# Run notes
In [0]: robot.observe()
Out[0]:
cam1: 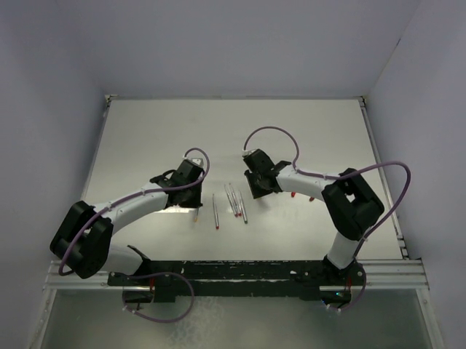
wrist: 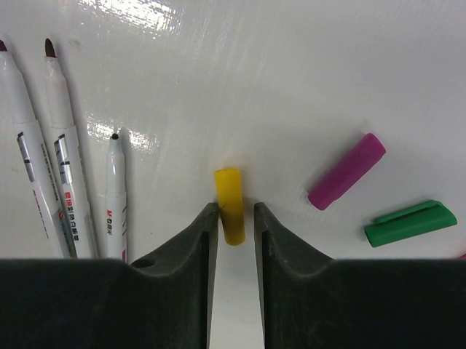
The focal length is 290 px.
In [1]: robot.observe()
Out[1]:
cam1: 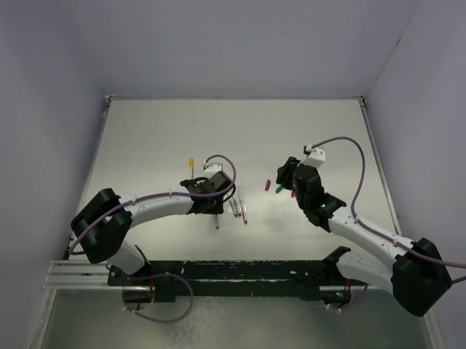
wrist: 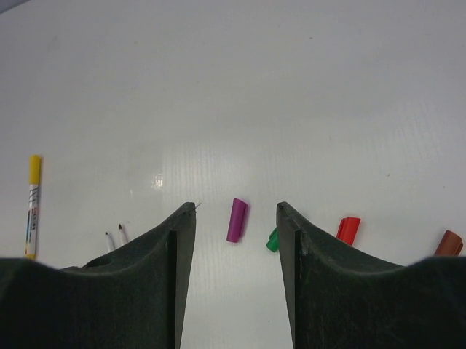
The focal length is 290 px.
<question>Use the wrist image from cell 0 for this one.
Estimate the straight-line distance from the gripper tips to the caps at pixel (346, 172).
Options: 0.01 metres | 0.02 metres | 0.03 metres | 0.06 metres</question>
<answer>0.06 metres</answer>
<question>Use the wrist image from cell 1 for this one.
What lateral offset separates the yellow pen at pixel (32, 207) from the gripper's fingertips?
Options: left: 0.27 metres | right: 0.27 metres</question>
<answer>left: 0.27 metres</answer>
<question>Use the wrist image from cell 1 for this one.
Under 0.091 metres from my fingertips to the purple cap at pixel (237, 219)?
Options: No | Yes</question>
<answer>No</answer>
